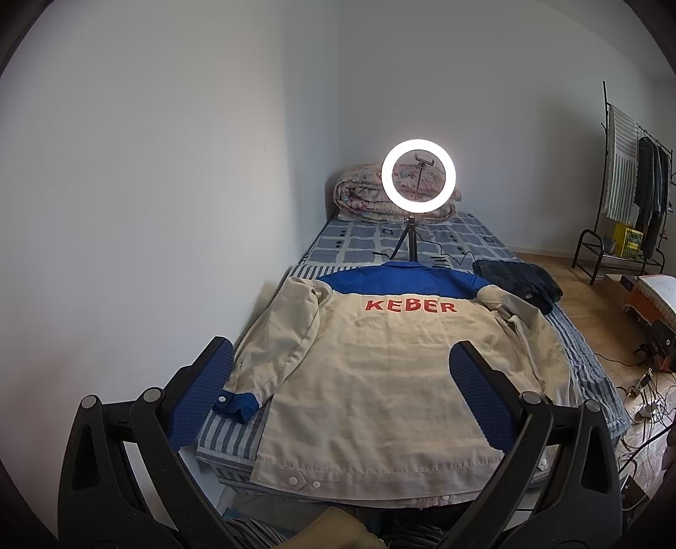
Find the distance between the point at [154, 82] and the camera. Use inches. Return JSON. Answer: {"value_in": 9.2}
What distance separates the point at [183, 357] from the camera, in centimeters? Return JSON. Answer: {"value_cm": 40.6}
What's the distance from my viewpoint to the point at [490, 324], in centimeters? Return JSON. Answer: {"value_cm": 62.4}
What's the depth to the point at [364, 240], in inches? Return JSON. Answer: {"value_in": 51.6}
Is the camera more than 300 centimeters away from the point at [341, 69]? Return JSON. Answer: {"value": false}
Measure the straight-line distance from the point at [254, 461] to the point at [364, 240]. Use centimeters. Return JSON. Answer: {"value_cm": 111.4}
